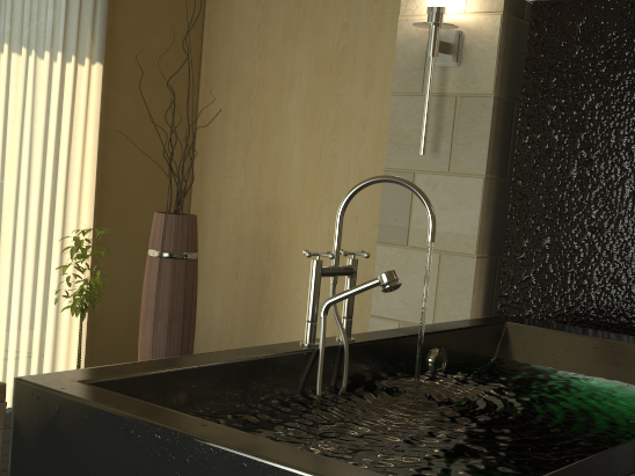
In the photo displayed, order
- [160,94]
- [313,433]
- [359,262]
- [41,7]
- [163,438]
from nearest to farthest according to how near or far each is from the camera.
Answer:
1. [163,438]
2. [313,433]
3. [41,7]
4. [359,262]
5. [160,94]

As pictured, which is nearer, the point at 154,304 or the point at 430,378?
the point at 430,378

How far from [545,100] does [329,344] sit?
5.37 ft

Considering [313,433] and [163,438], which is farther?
[313,433]

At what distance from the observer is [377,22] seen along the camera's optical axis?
15.5 ft

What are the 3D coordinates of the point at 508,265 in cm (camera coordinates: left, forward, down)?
(-72, 401, 11)

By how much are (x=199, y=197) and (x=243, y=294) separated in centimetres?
59

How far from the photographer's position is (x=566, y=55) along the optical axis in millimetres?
3877

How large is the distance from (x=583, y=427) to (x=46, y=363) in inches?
113

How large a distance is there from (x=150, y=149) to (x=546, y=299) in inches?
86.5

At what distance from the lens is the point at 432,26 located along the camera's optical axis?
4.04 metres

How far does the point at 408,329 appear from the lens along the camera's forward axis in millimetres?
3142

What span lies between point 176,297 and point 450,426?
6.73 feet

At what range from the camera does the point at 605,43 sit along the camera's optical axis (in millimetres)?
3793

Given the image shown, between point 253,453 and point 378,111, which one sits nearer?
point 253,453

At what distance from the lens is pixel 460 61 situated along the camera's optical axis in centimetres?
411

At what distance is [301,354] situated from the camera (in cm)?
261

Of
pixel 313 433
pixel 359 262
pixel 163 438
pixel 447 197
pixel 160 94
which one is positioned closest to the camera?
pixel 163 438

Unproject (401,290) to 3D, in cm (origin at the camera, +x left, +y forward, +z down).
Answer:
(-34, 427, 22)

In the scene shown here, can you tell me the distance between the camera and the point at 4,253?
443 cm

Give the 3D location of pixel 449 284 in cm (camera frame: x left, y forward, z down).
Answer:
(-52, 414, 19)

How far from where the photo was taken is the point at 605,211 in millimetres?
3789

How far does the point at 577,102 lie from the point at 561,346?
975 mm
